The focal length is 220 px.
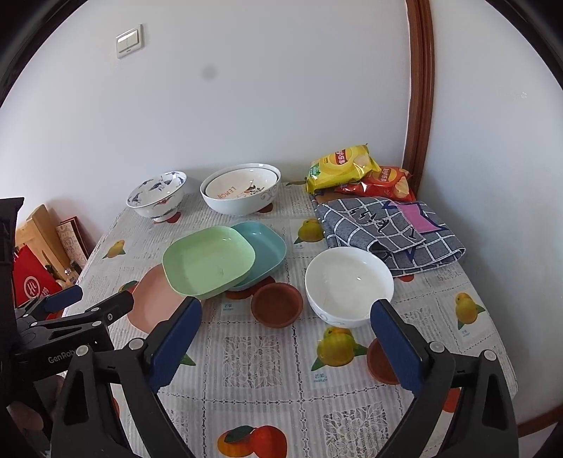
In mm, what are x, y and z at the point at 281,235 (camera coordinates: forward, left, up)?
(436, 9, 9)

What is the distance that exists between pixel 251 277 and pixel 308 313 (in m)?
0.111

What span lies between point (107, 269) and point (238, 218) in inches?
13.99

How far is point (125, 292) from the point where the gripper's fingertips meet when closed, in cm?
13.5

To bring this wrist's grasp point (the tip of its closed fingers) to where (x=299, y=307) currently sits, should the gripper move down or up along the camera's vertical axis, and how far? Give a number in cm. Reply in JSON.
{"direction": "down", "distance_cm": 5.4}

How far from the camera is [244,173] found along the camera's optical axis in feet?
1.861

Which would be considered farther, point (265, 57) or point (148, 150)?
point (148, 150)

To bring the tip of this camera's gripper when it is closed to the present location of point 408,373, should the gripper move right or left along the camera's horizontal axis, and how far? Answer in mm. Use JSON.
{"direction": "right", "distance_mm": 49}

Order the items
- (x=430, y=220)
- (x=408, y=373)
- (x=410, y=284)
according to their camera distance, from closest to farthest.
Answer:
(x=408, y=373) < (x=410, y=284) < (x=430, y=220)

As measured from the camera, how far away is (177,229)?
0.476 meters

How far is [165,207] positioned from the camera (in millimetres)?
463

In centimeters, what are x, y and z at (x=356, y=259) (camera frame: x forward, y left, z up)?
(31.5, -10.5, -2.9)

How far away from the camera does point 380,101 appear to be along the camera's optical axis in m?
0.495

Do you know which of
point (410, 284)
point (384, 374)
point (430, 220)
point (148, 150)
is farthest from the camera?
point (148, 150)

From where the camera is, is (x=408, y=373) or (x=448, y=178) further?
(x=448, y=178)

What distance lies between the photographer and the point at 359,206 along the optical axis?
0.423 meters

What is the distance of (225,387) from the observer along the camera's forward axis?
0.736 ft

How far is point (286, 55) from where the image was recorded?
405mm

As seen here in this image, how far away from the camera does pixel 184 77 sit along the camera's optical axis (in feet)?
1.327

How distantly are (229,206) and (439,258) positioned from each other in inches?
16.81

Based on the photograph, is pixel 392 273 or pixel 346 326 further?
pixel 392 273

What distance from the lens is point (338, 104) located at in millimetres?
503

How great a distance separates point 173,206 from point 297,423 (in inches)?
20.23

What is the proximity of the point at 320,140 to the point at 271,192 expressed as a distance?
0.816 feet

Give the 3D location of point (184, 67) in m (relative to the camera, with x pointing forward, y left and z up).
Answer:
(0.386, 0.265, 0.452)

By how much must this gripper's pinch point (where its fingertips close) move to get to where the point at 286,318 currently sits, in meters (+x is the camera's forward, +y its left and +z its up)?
(0.151, 0.001, -0.069)

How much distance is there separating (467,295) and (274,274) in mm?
362
